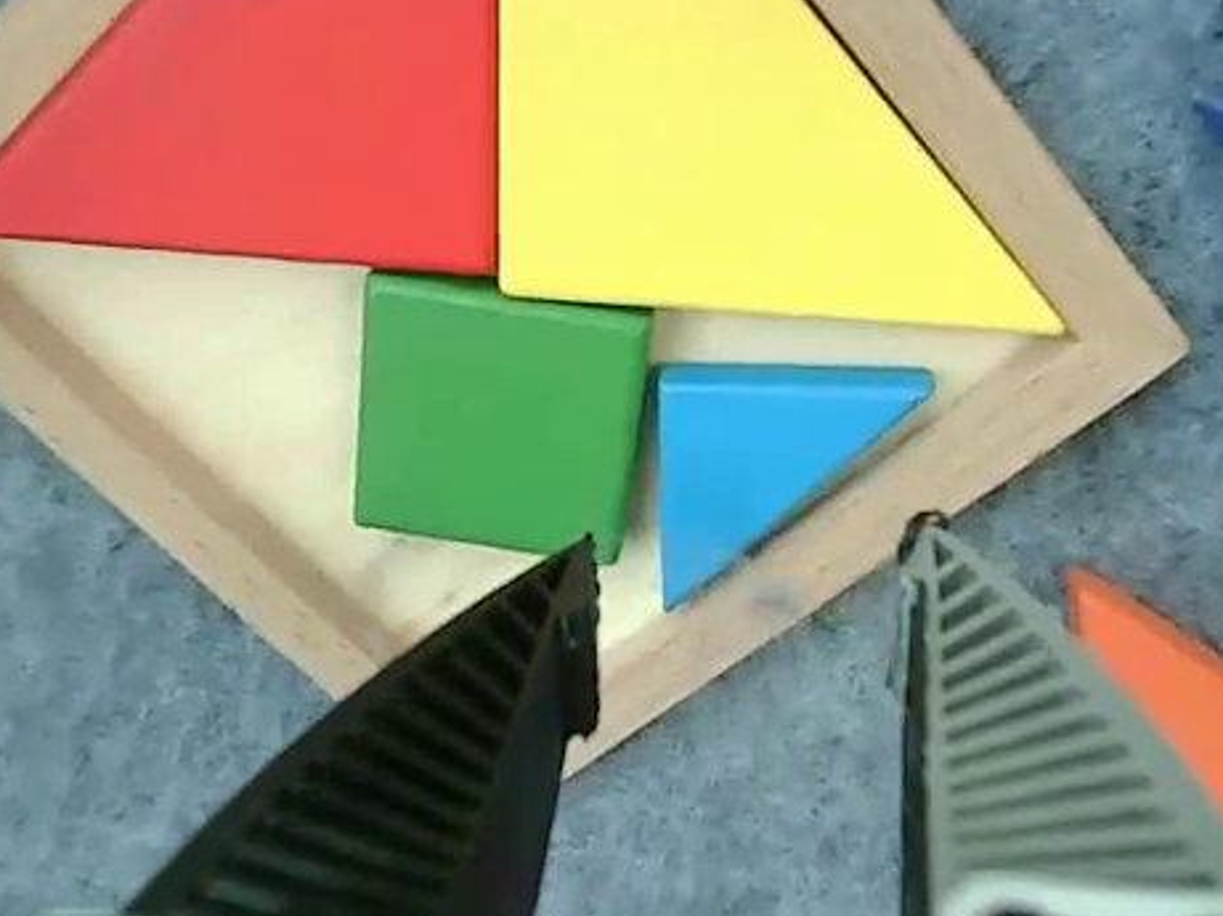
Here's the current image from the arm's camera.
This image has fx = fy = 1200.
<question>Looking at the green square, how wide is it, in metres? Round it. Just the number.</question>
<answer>0.04</answer>
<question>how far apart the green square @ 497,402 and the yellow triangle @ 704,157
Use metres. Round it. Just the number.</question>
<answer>0.04</answer>
